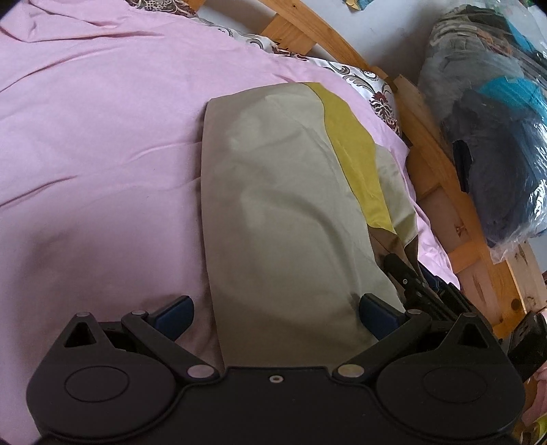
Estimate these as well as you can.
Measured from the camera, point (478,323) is 7.3 cm away.
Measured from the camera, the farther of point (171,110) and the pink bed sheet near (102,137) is point (171,110).
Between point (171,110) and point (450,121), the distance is 48.0 cm.
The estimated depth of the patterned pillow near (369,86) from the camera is 43.5 cm.
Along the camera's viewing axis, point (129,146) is 16.5 cm out.
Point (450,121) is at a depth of 38.6 cm.
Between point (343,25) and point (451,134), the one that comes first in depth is point (451,134).
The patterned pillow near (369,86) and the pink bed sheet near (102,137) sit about 48.1 cm from each other.
